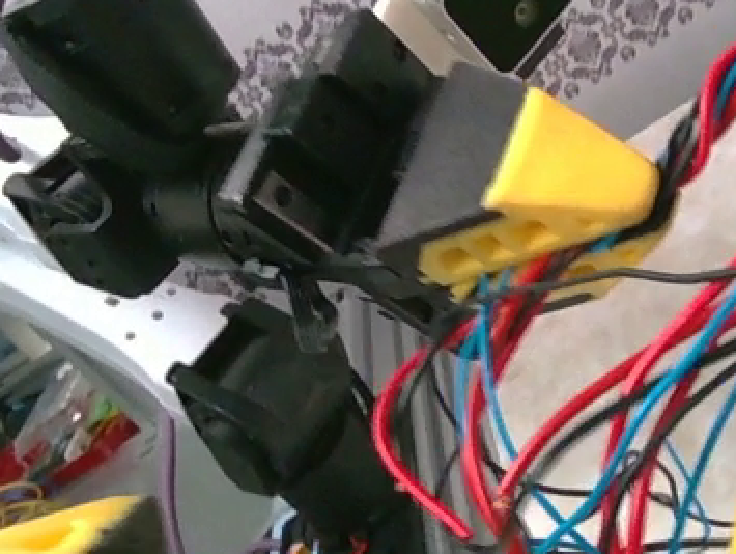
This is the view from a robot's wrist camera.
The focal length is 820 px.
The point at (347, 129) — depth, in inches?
9.0 inches
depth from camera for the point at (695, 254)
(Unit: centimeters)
50.1 centimeters
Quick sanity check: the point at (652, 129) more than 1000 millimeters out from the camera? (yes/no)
No
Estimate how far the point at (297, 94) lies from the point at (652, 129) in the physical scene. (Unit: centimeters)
51.0 centimeters
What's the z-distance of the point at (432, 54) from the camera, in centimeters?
26.2 centimeters
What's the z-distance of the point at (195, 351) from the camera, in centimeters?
44.6 centimeters
